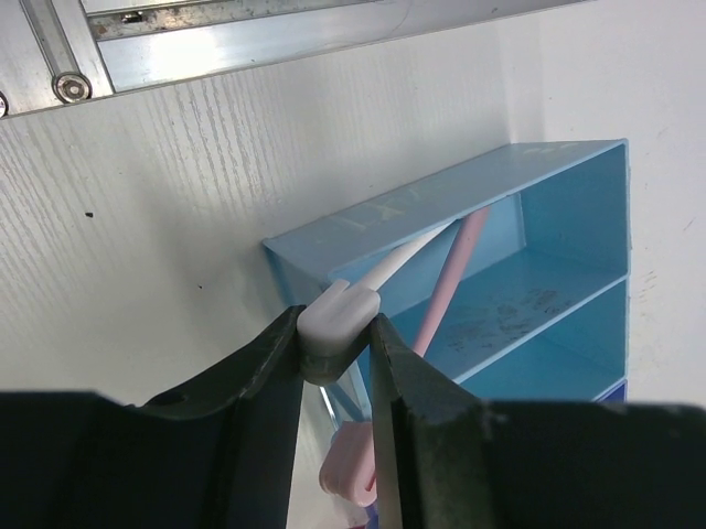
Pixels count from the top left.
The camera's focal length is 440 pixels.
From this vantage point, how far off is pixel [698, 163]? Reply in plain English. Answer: Close to 36.6 centimeters.
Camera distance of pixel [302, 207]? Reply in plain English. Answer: That's 21.4 centimeters.
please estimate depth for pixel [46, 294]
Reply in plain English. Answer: 17.5 centimeters or so.
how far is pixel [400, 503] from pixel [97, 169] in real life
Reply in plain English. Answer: roughly 17.0 centimeters
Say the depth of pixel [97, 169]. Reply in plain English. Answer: Approximately 17.0 centimeters.
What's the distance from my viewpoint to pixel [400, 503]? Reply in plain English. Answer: Pixel [400, 503] sits about 6.1 centimeters away.
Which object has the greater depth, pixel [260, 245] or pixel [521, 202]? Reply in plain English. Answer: It would be pixel [521, 202].
